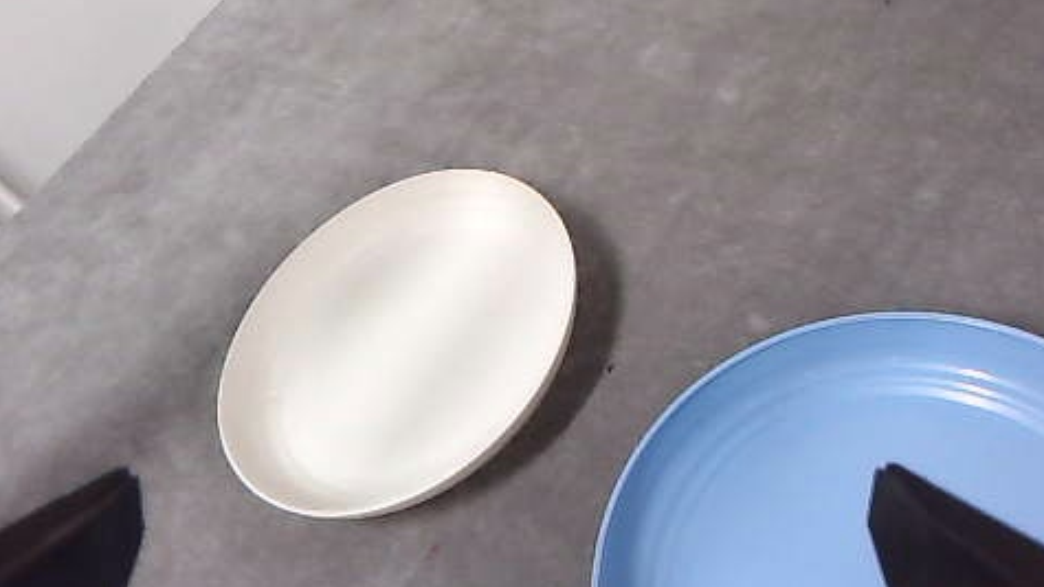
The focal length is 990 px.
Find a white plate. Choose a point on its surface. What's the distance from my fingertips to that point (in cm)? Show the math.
Where the fingertips would meet: pixel (513, 499), depth ≈ 12.3 cm
White plate: pixel (403, 341), depth ≈ 49.5 cm
Ahead = object depth - fingertip depth = 49.5 - 12.3 = 37.2 cm
Right of the fingertips ≈ -5.2 cm
Down from the fingertips ≈ 1.1 cm
Total distance = sqrt(ahead^2 + right^2 + down^2) = sqrt(37.2^2 + (-5.2)^2 + 1.1^2) = 37.6 cm
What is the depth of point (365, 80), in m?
0.662
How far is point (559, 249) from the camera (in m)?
0.467
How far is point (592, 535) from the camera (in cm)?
39.4
